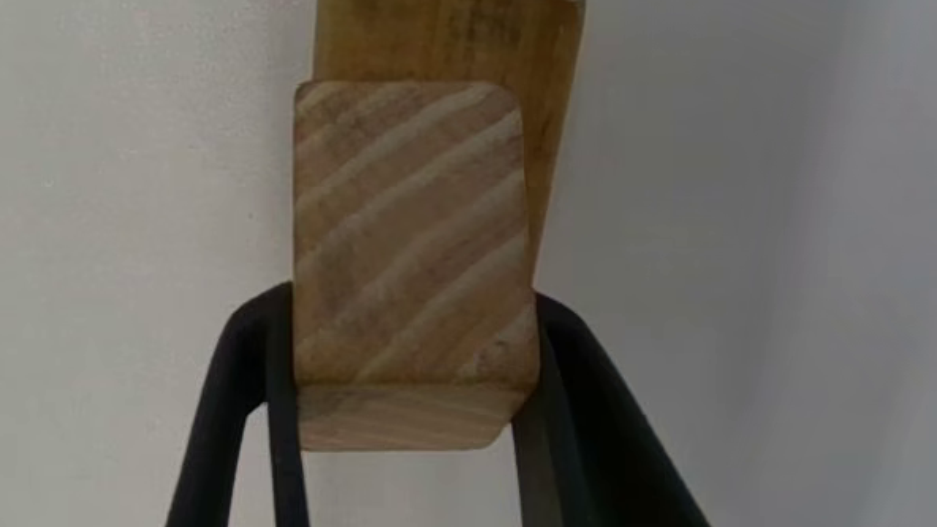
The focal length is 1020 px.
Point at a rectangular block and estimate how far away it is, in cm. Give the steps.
Pixel: (417, 329)
Opposite edges: (295, 265), (527, 265)
Apparent size = 527 - 295 = 232 px
Physical size: about 2.5 cm
Depth = focal length * physical size / apparent size = 1020 * 2.5 / 232 = 11.0 cm
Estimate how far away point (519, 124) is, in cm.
11.4
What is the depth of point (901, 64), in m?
0.154
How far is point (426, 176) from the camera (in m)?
0.112
